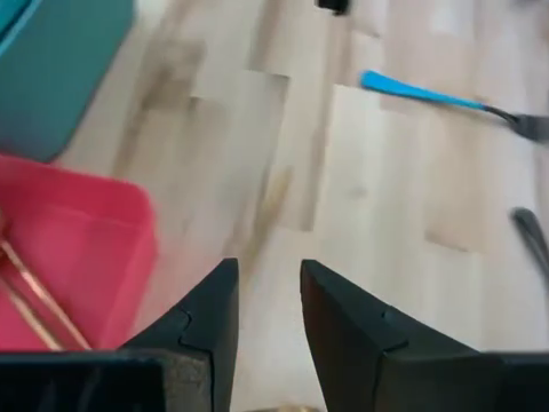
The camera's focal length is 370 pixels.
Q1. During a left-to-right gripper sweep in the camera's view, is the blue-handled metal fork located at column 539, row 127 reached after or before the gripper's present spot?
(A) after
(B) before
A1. (A)

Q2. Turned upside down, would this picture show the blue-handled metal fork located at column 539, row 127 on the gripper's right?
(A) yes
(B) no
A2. (B)

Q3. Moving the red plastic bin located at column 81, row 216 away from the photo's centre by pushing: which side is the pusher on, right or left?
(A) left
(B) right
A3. (B)

